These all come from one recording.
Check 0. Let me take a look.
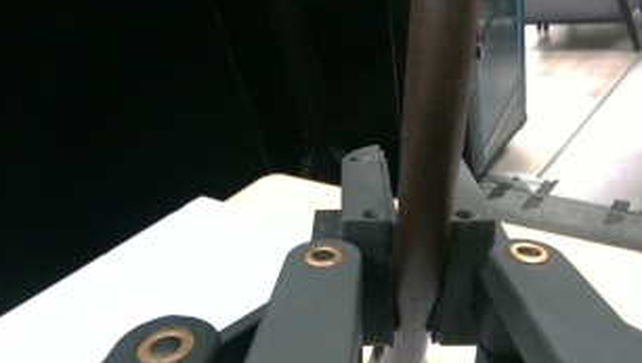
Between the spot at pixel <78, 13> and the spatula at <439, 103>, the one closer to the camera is the spatula at <439, 103>.
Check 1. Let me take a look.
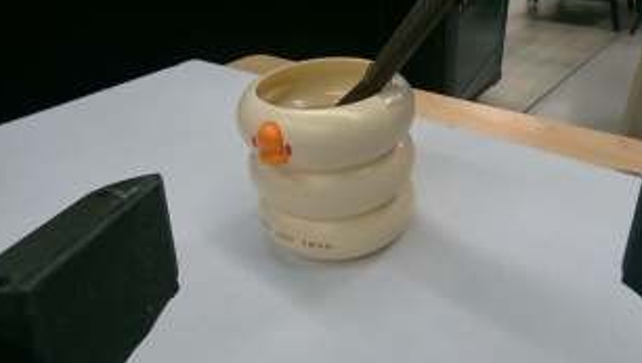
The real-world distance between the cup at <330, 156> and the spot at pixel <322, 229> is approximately 5 cm.
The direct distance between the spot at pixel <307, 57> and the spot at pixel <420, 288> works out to 145 cm.
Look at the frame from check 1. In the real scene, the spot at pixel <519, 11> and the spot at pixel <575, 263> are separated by 361 cm, point to point.
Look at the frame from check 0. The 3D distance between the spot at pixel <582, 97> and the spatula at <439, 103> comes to 257 cm.
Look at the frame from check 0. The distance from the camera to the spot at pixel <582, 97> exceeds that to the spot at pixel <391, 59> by 98 cm.
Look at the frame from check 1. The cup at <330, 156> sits 23 cm from the camera.
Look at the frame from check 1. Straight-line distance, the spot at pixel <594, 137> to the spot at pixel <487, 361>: 30 cm.
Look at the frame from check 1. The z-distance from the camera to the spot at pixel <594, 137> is 41 cm.
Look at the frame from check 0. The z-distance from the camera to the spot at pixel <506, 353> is 7 cm.
